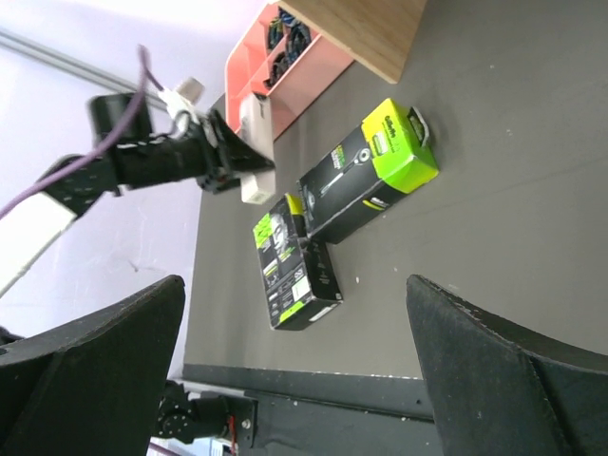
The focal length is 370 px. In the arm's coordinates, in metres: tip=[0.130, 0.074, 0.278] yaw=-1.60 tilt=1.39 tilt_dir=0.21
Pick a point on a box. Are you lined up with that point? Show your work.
Box: at (383, 161)
Spot straight below the gripper: (550, 335)
Error right in the picture ≈ -0.110 m
Error up in the picture ≈ 0.202 m
Picture right, in the arm's axes = (cos(yaw), sin(yaw)) = (cos(-1.60), sin(-1.60)) = (-0.029, -1.000)
Picture up, in the arm's axes = (-sin(yaw), cos(yaw)) = (1.000, -0.029)
Move = error right × picture right + error up × picture up = -0.110 × (-0.029, -1.000) + 0.202 × (1.000, -0.029) = (0.205, 0.104) m
Target = tip + move = (0.130, 0.074) + (0.205, 0.104) = (0.335, 0.178) m
Length of the move = √(0.205² + 0.104²) = 0.230 m
Lined up (within 0.02 m)? 0.230 ≥ 0.02, so no
